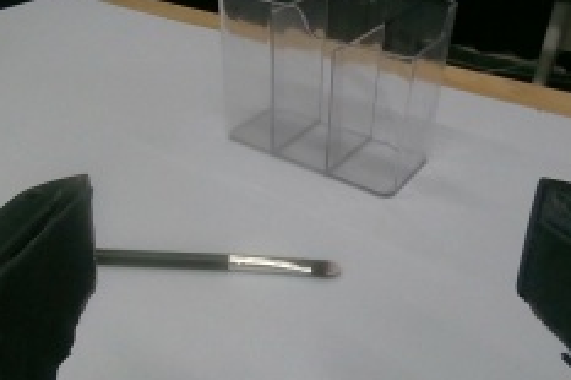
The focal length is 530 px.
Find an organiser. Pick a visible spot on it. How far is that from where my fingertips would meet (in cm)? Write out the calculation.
Where the fingertips would meet: at (296, 212), depth ≈ 11.2 cm
Organiser: at (336, 45), depth ≈ 28.2 cm
Forward = object depth - fingertip depth = 28.2 - 11.2 = 17.0 cm
Right of the fingertips ≈ 3.5 cm
Down from the fingertips ≈ -7.8 cm
Straight-line distance = √(forward² + right² + down²) = √(17.0² + 3.5² + (-7.8)²) = 19.0 cm
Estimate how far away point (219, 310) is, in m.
0.241
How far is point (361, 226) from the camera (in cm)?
28.9
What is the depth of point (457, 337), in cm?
22.4
